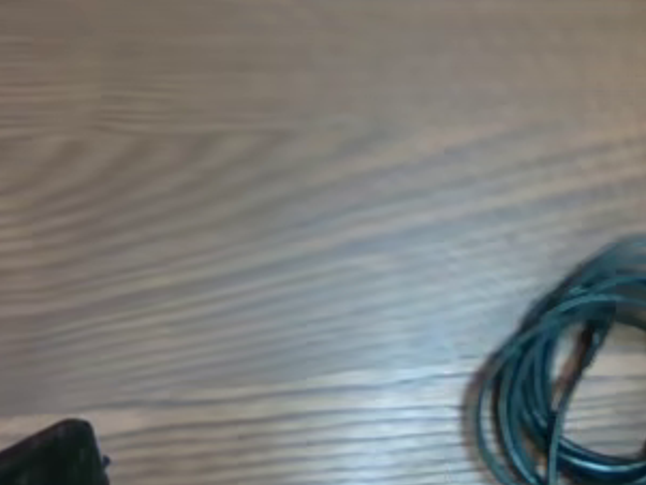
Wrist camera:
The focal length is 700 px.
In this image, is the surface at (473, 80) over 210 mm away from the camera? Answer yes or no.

Yes

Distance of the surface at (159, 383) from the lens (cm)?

Approx. 31.2 cm

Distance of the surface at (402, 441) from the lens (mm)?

Approx. 305 mm

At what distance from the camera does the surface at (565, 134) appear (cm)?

Approx. 35.4 cm

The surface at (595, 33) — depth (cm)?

Approx. 37.6 cm

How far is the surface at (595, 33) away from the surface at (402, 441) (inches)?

Approx. 9.8 in

